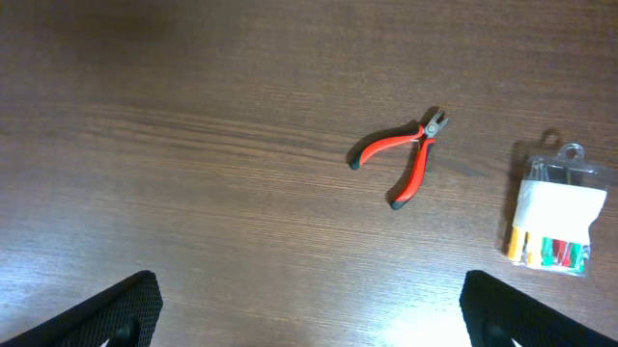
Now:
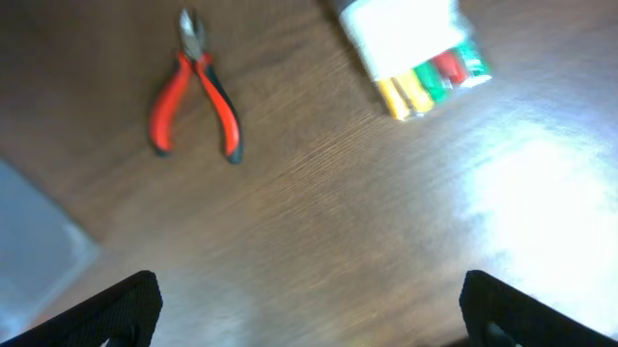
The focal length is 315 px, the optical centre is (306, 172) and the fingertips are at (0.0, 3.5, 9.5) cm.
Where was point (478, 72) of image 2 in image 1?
[574, 268]
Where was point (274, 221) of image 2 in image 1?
[379, 264]
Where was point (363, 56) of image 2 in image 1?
[521, 210]
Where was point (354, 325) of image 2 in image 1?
out of view
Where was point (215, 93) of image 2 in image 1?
[423, 161]
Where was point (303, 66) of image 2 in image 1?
[476, 188]
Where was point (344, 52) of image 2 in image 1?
[505, 198]
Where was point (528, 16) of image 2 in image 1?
out of view
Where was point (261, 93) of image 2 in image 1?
[441, 182]
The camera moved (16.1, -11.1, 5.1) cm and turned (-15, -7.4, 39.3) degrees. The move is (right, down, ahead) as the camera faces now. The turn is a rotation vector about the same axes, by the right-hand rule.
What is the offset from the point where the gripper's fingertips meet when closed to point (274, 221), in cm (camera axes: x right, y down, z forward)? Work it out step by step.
Same point in image 1: (379, 264)
Lens distortion: small
With the camera's turn undone = (379, 264) rotated by (15, 7.4, -39.3) degrees = (435, 106)
Shift in x = 435 - 274 = 161 px
Pixels from centre = 435 - 306 = 129 px
Depth = (focal length * move right - pixels from centre * move ahead) / shift = (315 * 16.1 - 129 * 5.1) / 161 = (5071.5 - 657.9) / 161 = 4413.6 / 161 = 27.4 cm
Right of the camera = (x - centre x) * depth / focal length = (274 - 306) * 27.4 / 315 = -2.8 cm
Down from the camera = (y - centre y) * depth / focal length = (221 - 172) * 27.4 / 315 = 4.3 cm
Offset = (right, down, depth) - fingertips = (-2.8, 4.3, 27.4) - (0.0, 3.5, 9.5) = (-2.8, 0.8, 17.9) cm
If I closed now, would that point be between the fingertips? no
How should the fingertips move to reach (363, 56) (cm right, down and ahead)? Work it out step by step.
Same point in image 1: (521, 210)
Lens distortion: small
With the camera's turn undone = (521, 210) rotated by (15, 7.4, -39.3) degrees = (542, -54)
Shift in x = 542 - 363 = 179 px
Pixels from centre = 542 - 306 = 236 px
Depth = (focal length * move right - pixels from centre * move ahead) / shift = (315 * 16.1 - 236 * 5.1) / 179 = (5071.5 - 1203.6) / 179 = 3867.9 / 179 = 21.6 cm
Right of the camera = (x - centre x) * depth / focal length = (363 - 306) * 21.6 / 315 = 3.9 cm
Down from the camera = (y - centre y) * depth / focal length = (56 - 172) * 21.6 / 315 = -8.0 cm
Offset = (right, down, depth) - fingertips = (3.9, -8.0, 21.6) - (0.0, 3.5, 9.5) = (3.9, -11.5, 12.1) cm
If I closed now, would that point be between the fingertips? no
